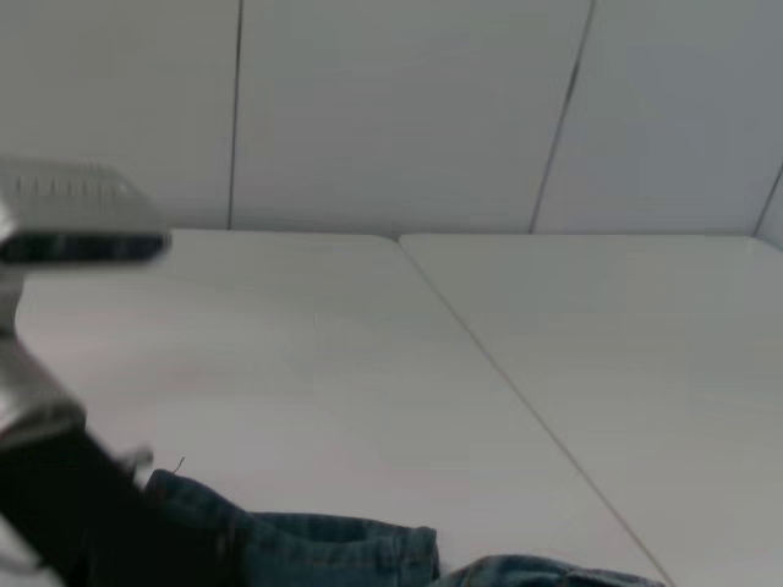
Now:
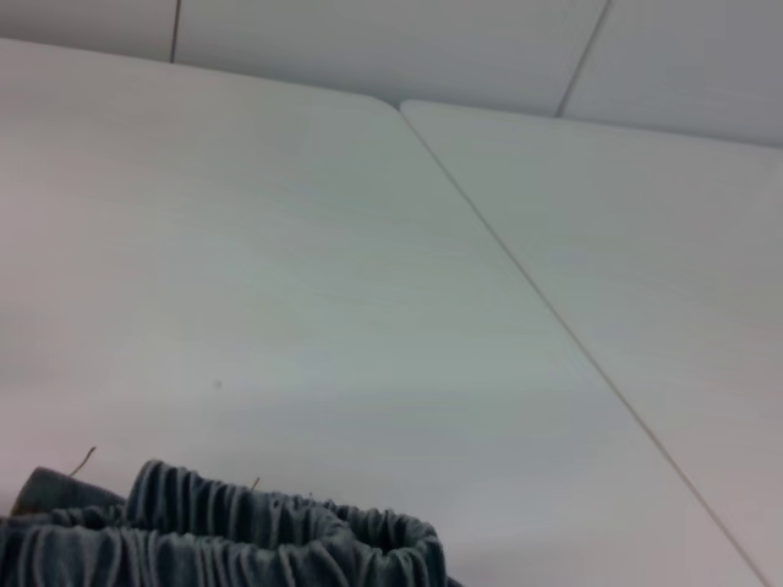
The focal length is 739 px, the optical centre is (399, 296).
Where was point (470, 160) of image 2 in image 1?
[452, 274]
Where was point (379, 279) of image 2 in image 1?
[375, 365]
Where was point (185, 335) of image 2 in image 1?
[241, 409]
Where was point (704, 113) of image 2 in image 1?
[657, 214]
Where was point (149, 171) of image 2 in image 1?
[216, 308]
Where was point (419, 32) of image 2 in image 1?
[408, 185]
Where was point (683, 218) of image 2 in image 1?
[629, 300]
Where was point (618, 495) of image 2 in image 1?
[535, 493]
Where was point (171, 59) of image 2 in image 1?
[229, 222]
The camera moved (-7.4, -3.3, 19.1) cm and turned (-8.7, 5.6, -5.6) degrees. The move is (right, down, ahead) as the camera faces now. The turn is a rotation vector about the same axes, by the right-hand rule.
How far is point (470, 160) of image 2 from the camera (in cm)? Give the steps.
Same point in image 1: (452, 274)
Lens distortion: small
Without the rotation = (452, 274) rotated by (8.7, -5.6, 5.6) degrees = (387, 162)
Shift in x = 387 - 470 = -83 px
Pixels from centre = 387 - 399 = -12 px
Depth = (focal length × move right - pixels from centre × move ahead) / shift = (739 × (-7.4) - (-12) × 19.1) / (-83) = (-5468.6 - (-229.2)) / (-83) = -5239.4 / (-83) = 63.1 cm
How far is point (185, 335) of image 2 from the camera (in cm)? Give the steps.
Same point in image 1: (241, 409)
Lens distortion: small
Without the rotation = (241, 409) rotated by (8.7, -5.6, 5.6) degrees = (161, 278)
Shift in y = 278 - 335 = -57 px
Pixels from centre = 278 - 296 = -18 px
Depth = (focal length × move down - pixels from centre × move ahead) / shift = (739 × (-3.3) - (-18) × 19.1) / (-57) = (-2438.7 - (-343.8)) / (-57) = -2094.9 / (-57) = 36.8 cm
